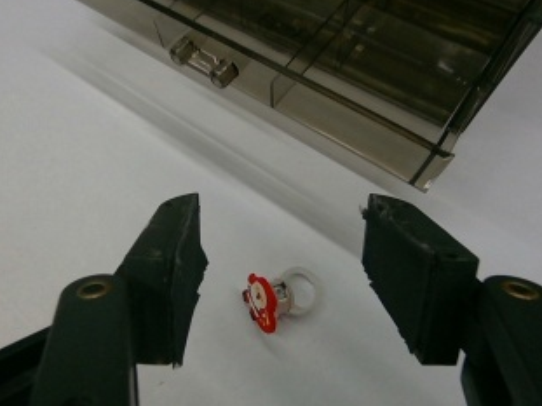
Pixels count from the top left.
Okay, the spot at 49,14 versus the spot at 351,213: which one's closer to the camera?
=> spot at 351,213
Is the spot at 494,185 less than 10 in away from where the picture was taken? True or false?
=> True
Need to know if the spot at 422,380 is further from the camera than the spot at 487,237. True or false?
=> False
